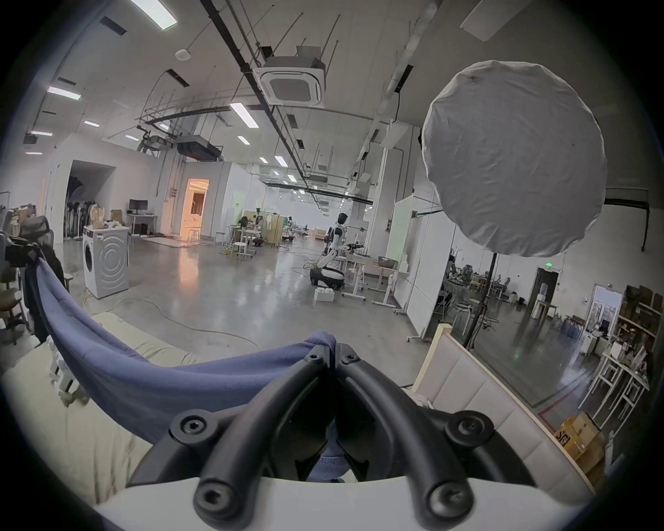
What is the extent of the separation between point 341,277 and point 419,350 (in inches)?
83.28

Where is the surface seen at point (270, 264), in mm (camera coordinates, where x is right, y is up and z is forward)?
(-1573, 32, 4859)

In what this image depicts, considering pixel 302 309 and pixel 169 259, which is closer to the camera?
pixel 302 309

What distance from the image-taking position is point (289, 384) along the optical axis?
0.07 meters

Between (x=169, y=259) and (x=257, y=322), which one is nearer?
(x=257, y=322)

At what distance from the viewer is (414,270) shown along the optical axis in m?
3.19

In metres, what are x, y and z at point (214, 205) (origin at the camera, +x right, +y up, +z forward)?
(-4.035, 2.098, 5.793)

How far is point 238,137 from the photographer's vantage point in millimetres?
5532

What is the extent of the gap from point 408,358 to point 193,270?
3986 millimetres

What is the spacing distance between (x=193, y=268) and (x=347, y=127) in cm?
578.3

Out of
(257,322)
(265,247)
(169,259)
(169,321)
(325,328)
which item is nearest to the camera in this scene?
(169,321)

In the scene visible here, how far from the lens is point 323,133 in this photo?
5686mm

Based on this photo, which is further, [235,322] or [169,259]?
[169,259]

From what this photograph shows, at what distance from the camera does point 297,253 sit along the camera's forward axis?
641.0 centimetres

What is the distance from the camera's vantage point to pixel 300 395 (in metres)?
0.07

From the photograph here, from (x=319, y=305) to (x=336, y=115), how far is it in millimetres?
5406

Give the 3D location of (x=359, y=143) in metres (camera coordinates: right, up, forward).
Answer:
(0.915, 4.142, 5.795)

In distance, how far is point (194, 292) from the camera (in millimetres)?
2411

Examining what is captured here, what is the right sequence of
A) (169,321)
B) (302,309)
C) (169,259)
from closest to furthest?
1. (169,321)
2. (302,309)
3. (169,259)

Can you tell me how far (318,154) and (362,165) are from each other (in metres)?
1.77

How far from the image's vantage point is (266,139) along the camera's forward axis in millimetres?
5628

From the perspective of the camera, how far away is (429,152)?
2.002 feet

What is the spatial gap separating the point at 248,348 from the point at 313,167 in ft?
23.41
